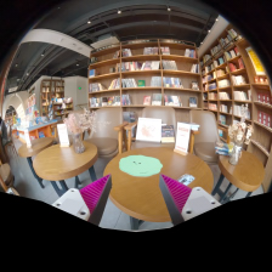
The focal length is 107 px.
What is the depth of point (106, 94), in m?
2.452
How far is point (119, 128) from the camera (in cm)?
108.0
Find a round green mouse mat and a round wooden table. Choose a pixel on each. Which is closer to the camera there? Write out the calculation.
Round green mouse mat: pixel (140, 165), depth ≈ 59.2 cm
Round wooden table: pixel (143, 194), depth ≈ 38.1 cm
Depths: 38.1 < 59.2
Answer: round wooden table
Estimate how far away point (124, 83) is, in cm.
210.1
